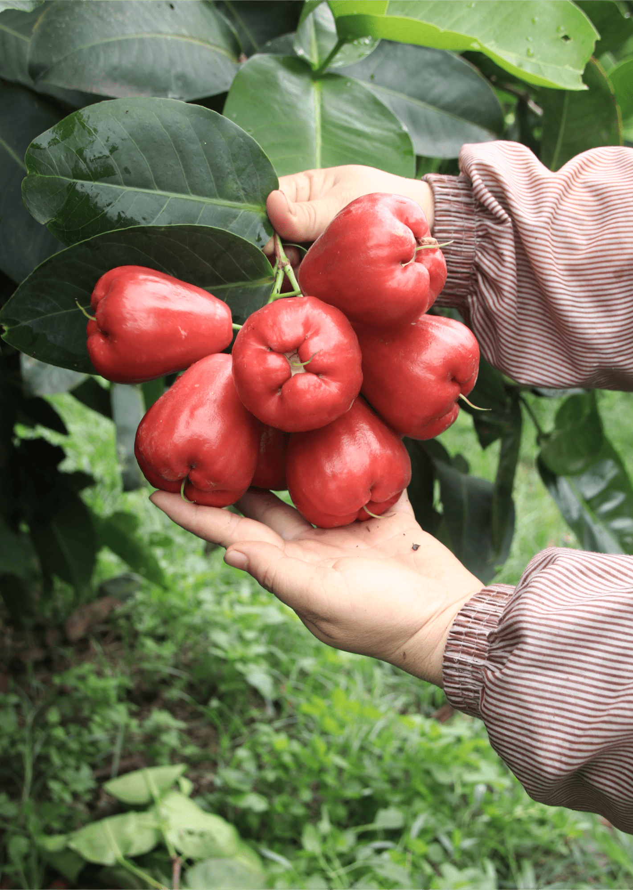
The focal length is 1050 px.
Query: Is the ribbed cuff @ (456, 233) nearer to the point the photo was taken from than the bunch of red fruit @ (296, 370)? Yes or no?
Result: no
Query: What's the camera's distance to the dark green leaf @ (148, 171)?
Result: approx. 48.4 centimeters
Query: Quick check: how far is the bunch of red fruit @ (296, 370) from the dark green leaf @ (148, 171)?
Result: approx. 12.1 centimeters
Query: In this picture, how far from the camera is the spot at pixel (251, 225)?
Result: approx. 50.7 centimeters
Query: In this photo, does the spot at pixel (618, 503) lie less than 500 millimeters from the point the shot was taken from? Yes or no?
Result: no
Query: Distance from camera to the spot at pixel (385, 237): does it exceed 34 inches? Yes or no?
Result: no
